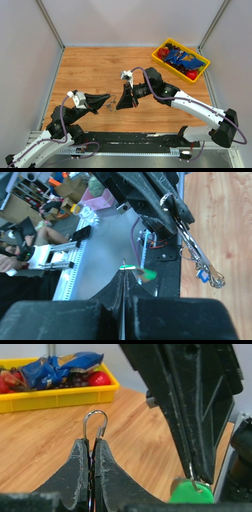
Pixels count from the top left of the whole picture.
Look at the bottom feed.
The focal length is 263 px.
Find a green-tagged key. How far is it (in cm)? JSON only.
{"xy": [191, 494], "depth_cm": 15.3}
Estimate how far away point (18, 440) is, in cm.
63.4
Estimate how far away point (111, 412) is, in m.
0.76
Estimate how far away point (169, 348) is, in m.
0.17
